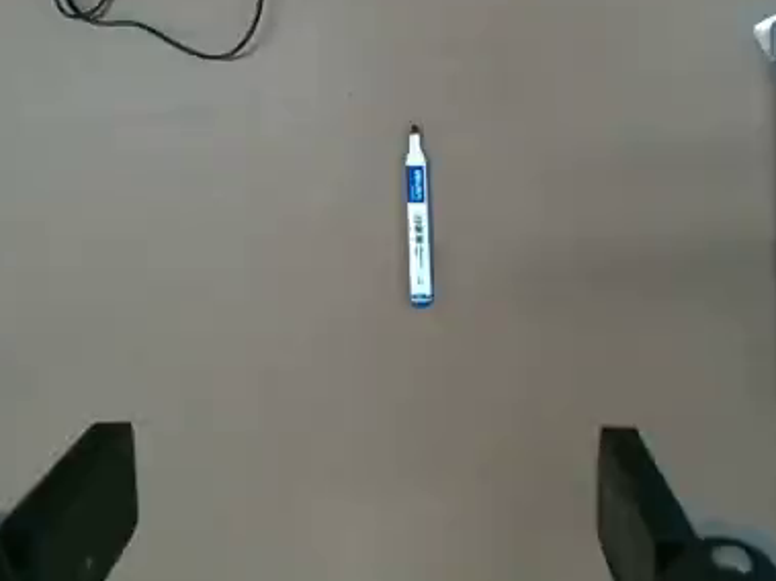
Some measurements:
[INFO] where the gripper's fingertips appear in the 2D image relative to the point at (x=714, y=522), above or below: above
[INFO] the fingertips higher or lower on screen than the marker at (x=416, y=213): lower
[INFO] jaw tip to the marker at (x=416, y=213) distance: 444 millimeters
